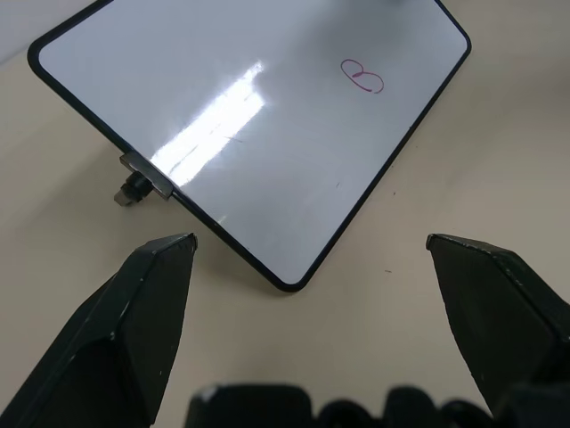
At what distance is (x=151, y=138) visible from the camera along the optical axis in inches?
6.91

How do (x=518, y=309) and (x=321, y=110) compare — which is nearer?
(x=518, y=309)

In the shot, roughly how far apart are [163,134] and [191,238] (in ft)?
0.32

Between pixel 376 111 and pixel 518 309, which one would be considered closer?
pixel 518 309

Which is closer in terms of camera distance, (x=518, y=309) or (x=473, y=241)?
(x=518, y=309)

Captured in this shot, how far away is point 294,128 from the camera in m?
0.21

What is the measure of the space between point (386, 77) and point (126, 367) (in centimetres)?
25.3

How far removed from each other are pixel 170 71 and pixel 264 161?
7.0 centimetres

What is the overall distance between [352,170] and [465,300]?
0.15 m

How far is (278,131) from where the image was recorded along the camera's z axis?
20.6 centimetres

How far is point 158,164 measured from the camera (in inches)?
6.83

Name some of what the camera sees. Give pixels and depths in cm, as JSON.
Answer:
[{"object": "small black knob", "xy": [134, 189], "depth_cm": 16.6}]

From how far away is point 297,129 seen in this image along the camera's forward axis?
211 millimetres

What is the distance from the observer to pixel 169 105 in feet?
0.60

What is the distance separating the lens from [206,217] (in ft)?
0.59

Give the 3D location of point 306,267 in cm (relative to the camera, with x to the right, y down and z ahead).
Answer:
(1.3, 2.7, 19.1)

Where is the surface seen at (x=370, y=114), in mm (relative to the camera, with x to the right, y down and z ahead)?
(60, -71, 238)

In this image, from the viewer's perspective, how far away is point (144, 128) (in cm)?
17.5
